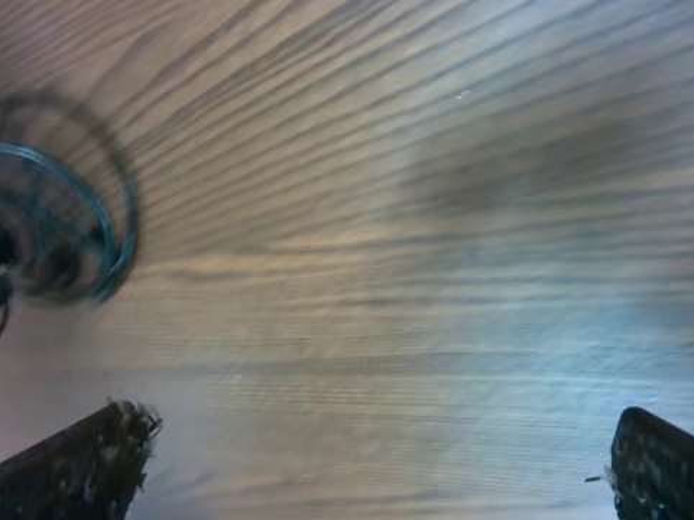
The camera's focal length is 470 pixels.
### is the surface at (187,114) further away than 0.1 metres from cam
yes

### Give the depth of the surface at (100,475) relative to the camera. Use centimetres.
Looks like 7.9 centimetres.

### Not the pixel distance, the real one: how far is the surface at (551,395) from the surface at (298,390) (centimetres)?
Around 14.8 centimetres, point to point.

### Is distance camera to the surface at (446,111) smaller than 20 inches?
yes

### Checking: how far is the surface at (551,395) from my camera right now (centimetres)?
I'd say 21.7 centimetres.

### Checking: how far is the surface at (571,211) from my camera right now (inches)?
Estimated at 7.3 inches.

